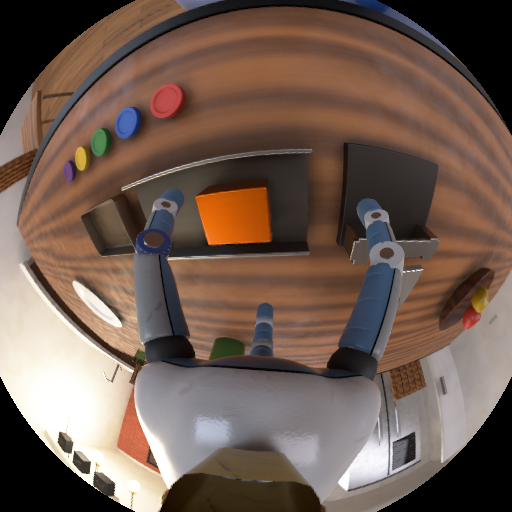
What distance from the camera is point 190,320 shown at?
35.8cm

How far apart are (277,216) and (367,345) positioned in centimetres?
15.0

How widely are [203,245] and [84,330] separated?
6.913 feet

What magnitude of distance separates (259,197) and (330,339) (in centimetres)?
39.3

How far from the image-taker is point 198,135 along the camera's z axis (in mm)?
136

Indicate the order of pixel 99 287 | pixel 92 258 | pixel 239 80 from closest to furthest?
1. pixel 239 80
2. pixel 92 258
3. pixel 99 287

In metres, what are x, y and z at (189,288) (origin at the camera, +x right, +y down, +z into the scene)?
(-0.118, 0.057, 0.282)

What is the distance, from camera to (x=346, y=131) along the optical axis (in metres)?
0.119

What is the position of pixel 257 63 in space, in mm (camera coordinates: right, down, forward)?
(1, -180, 85)

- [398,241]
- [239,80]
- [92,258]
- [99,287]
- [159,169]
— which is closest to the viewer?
[239,80]

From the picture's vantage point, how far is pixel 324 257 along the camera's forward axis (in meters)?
0.215

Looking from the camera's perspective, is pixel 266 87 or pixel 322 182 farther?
pixel 322 182

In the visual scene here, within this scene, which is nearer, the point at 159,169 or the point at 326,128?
the point at 326,128

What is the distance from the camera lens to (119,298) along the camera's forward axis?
1.185ft

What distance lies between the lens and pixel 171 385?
0.094ft

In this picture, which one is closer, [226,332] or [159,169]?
[159,169]

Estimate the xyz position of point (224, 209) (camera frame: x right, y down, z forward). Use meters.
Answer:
(-0.026, -0.038, 0.134)

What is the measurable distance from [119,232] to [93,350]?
12.333 feet

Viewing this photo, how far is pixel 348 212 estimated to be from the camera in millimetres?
161

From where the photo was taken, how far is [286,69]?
8.7cm

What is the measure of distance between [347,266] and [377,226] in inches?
6.38

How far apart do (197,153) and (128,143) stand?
0.335ft

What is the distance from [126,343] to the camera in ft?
2.375
